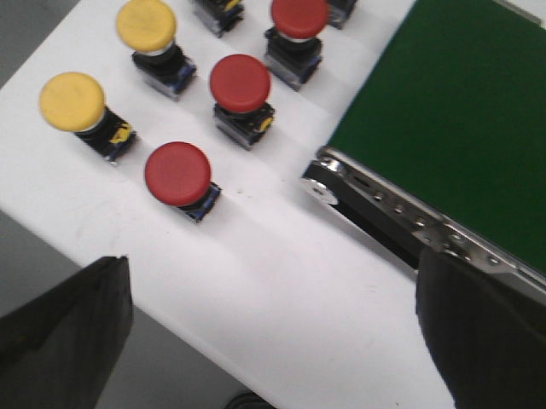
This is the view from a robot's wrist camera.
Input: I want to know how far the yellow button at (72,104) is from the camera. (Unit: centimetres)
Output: 24.7
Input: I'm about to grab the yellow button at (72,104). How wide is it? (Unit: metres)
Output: 0.036
